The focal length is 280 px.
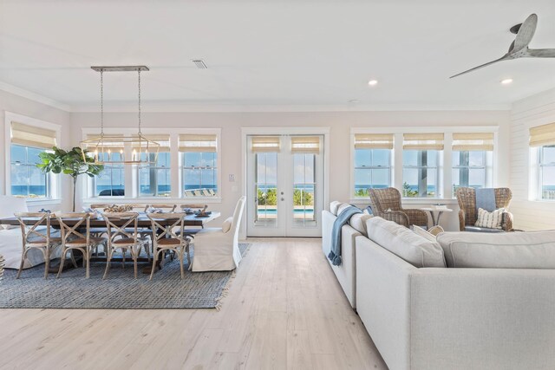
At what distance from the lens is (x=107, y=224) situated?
357 centimetres

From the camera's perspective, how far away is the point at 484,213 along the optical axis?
16.6 feet

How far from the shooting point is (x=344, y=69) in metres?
3.99

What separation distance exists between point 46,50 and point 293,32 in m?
2.98

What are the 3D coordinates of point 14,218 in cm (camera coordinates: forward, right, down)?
(379, -354, 45)

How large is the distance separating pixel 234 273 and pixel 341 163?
3269 mm

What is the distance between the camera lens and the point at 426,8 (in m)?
2.57

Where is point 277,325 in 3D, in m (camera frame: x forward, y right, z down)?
(2.47, 0.00, 1.23)

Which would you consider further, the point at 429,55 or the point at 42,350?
the point at 429,55

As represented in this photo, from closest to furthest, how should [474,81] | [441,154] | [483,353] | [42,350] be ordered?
[483,353] < [42,350] < [474,81] < [441,154]

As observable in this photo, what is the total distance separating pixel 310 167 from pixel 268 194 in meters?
1.07

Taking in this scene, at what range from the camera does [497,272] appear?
149cm

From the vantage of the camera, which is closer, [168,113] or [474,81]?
[474,81]

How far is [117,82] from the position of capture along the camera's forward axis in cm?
451

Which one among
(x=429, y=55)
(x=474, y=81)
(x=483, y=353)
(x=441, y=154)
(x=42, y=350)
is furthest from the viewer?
(x=441, y=154)

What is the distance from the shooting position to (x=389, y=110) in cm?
582

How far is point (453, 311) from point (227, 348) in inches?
62.1

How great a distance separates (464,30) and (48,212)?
5.50m

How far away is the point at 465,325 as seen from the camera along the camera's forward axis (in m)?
1.48

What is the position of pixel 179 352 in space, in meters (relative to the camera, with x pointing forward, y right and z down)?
(2.10, -0.73, 1.25)

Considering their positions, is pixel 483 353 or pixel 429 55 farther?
pixel 429 55

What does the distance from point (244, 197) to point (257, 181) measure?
1693 mm

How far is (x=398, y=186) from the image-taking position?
19.3 feet
